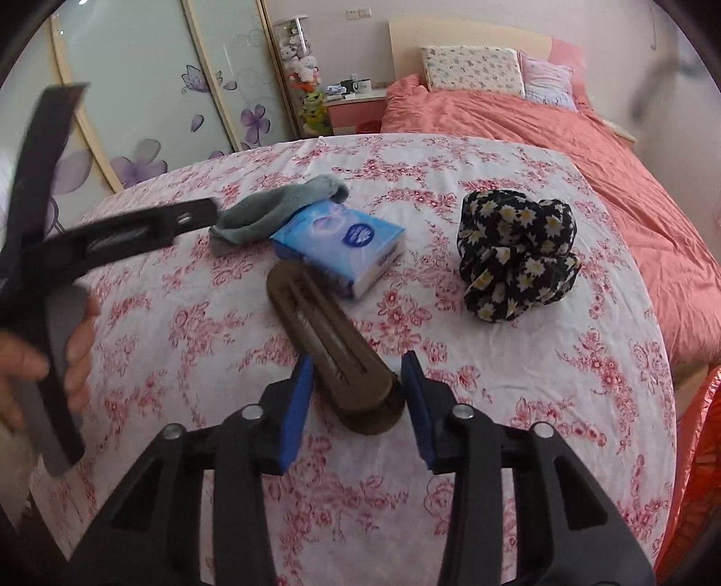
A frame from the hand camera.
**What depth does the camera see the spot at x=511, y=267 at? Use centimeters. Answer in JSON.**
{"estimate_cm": 11.6}

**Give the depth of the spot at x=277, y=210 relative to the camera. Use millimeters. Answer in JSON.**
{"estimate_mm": 184}

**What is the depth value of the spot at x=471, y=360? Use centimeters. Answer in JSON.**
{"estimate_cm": 12.7}

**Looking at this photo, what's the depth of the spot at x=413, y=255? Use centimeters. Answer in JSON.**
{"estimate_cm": 17.4}

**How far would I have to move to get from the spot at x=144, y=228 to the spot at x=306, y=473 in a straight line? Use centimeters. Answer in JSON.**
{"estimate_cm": 13.5}

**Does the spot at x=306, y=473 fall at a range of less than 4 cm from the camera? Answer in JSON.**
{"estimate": false}

